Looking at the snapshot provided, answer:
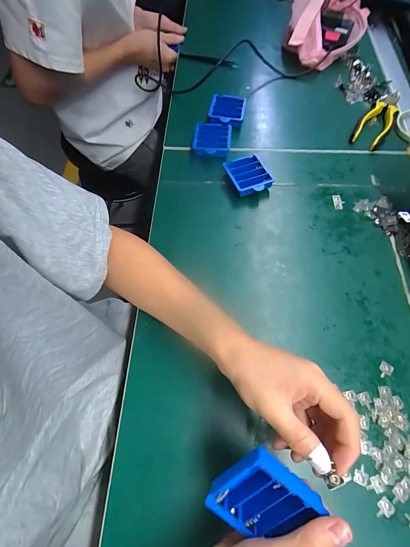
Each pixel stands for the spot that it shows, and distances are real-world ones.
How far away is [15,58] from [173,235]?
459mm

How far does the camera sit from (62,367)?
34.2 centimetres

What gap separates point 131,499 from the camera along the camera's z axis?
0.297m

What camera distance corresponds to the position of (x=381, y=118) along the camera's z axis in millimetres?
516

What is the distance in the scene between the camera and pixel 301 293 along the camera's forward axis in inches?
14.73

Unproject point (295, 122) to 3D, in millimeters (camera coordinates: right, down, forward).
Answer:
(178, -295, 534)

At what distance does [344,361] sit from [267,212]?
0.243 m

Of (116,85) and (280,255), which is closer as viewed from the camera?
(280,255)

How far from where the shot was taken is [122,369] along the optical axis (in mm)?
427

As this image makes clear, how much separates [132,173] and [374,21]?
2.313 ft

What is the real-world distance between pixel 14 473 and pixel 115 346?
0.177 meters

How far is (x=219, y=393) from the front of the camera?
0.348 metres

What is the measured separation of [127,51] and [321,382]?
74.6cm

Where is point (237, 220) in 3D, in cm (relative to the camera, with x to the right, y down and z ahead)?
(5.3, -8.4, 43.4)

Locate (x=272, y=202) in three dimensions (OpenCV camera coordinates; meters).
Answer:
(0.112, -0.117, 0.449)

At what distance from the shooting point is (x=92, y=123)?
713mm

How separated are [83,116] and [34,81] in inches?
6.67

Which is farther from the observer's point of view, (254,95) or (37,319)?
(254,95)

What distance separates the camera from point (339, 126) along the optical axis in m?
0.511

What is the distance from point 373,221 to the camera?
423 mm

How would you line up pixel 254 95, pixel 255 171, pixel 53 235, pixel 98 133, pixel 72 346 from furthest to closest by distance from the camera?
pixel 98 133 > pixel 254 95 > pixel 255 171 > pixel 72 346 > pixel 53 235

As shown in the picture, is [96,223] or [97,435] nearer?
[96,223]

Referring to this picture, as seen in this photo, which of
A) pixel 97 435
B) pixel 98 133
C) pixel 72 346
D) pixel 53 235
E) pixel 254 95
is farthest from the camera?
pixel 98 133
